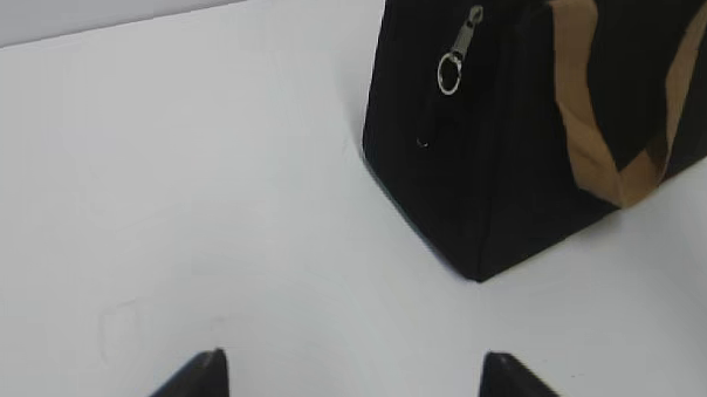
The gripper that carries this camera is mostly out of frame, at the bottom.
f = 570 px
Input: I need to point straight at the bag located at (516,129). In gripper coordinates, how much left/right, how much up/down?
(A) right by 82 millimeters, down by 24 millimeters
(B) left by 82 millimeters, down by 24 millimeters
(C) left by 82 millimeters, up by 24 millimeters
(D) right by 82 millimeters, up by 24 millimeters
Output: (D) right by 82 millimeters, up by 24 millimeters
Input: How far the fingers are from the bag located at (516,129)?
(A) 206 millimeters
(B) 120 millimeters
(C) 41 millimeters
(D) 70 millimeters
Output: (A) 206 millimeters
